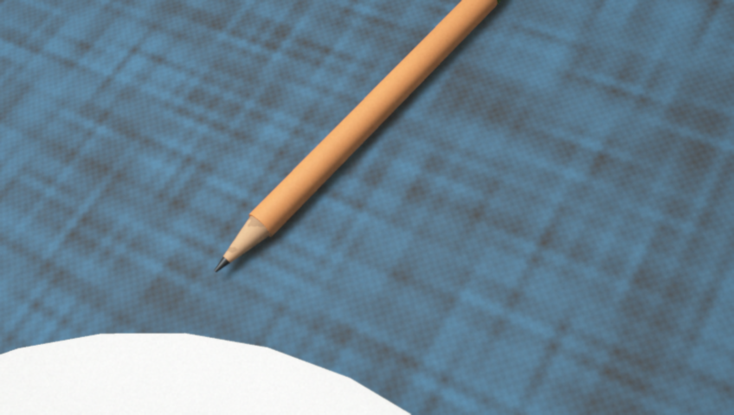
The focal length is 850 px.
### Depth to the surface at (409, 76), please.
I'd estimate 0.246 m.

### What's the z-distance of the surface at (438, 367) from the camera?
0.208 m from the camera.

### I need to know: is the surface at (219, 171) over 0.1 m from the camera?
Yes

### How far is the surface at (438, 367) away from the surface at (635, 395)?
roughly 0.046 m

### camera to the surface at (12, 384) distance pls
It's roughly 0.210 m from the lens.

### At what distance from the camera does the surface at (635, 395) appear?
Maybe 0.196 m.

### From this vantage point, how far off is the surface at (468, 229)?
About 0.226 m.

### Is the surface at (437, 44) nearer than 0.45 m to the camera or not?
Yes

